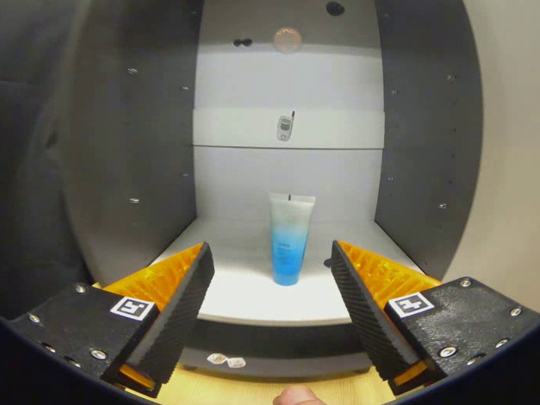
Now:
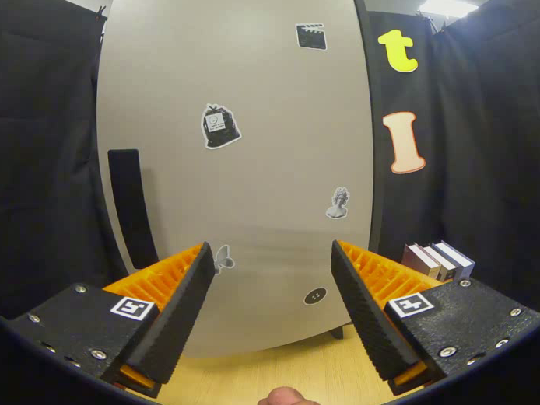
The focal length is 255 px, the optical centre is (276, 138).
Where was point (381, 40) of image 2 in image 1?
hidden
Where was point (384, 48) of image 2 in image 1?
hidden
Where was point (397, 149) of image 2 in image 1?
hidden
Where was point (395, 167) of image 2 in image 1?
hidden
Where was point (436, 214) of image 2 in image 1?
hidden
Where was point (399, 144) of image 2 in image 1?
hidden
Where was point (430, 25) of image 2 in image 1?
hidden
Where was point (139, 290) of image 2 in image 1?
on the gripper
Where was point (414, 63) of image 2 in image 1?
hidden
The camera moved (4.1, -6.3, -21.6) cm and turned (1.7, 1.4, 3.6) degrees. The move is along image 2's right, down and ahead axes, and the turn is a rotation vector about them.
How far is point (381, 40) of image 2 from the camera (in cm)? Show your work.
In image 1: hidden, so can't triangulate
Estimated depth ≈ 108.1 cm
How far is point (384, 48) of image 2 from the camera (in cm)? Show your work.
In image 1: hidden, so can't triangulate
Estimated depth ≈ 107.3 cm
